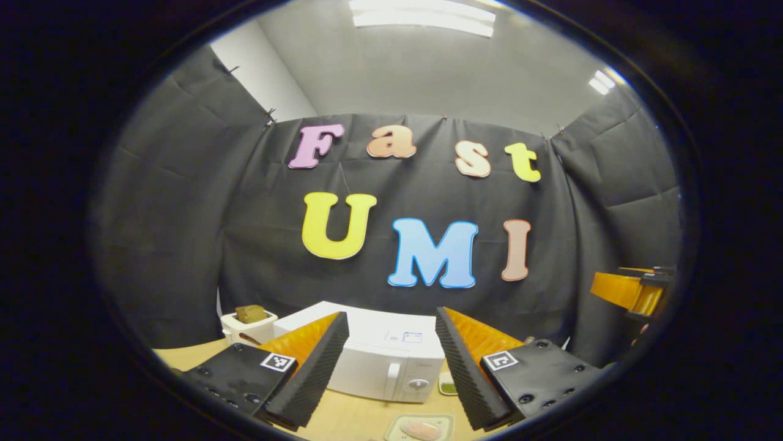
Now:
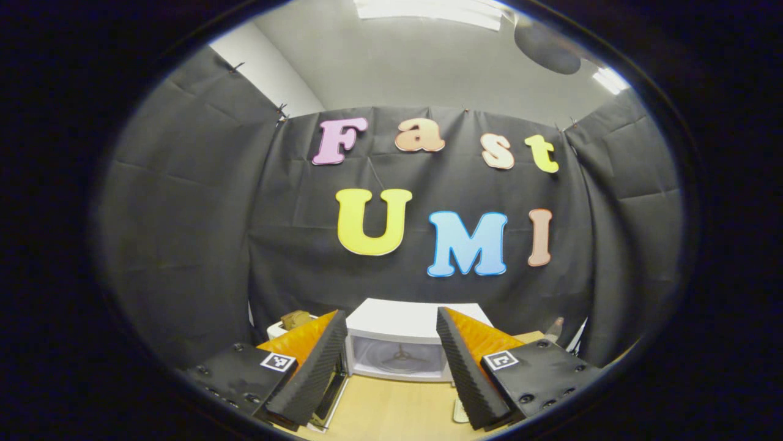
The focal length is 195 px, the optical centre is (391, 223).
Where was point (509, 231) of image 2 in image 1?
[480, 242]
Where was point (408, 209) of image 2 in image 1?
[372, 215]
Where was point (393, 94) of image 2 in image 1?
[386, 104]
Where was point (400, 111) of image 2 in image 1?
[377, 118]
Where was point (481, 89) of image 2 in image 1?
[473, 101]
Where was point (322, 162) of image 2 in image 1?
[297, 165]
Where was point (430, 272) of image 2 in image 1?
[391, 280]
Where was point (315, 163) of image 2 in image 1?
[291, 167]
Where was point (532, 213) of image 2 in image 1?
[508, 224]
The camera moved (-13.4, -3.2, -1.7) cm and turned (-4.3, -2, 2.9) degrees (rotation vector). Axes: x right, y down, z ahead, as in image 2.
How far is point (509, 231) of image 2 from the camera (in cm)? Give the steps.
In image 1: (480, 242)
Lens distortion: too large to triangulate
Estimated depth: about 80.3 cm
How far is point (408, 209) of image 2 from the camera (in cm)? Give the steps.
In image 1: (372, 215)
Lens distortion: small
With the camera's turn undone = (372, 215) rotated by (4.3, 2, -2.9) degrees = (378, 201)
Shift in x = 378 - 408 = -30 px
Pixels from centre = 378 - 391 = -13 px
Depth = (focal length * move right - pixels from centre * move ahead) / shift = (195 * (-13.4) - (-13) * (-1.7)) / (-30) = (-2613 - 22.1) / (-30) = -2635.1 / (-30) = 87.8 cm
